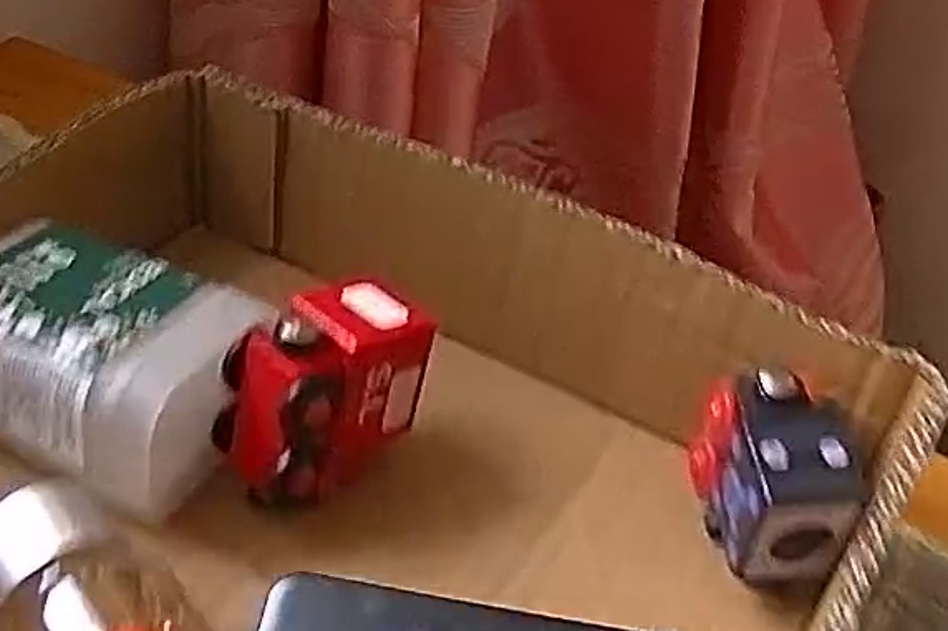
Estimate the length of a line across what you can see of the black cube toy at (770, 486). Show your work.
True size: about 5.0 cm
Opposite edges: (729, 569), (817, 394)
Size in pixels = sqrt((817 - 729)^2 + (569 - 394)^2) = 196 px
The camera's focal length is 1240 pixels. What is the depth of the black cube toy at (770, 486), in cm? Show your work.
Depth = focal length * true size / size in pixels = 1240 * 5.0 / 196 = 31.6 cm
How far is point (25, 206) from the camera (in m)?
0.329
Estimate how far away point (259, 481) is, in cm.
30.9
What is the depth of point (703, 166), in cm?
76.9
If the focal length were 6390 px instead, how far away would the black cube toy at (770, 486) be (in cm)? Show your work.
Depth = focal length * true size / size in pixels = 6390 * 5.0 / 196 = 163.0 cm
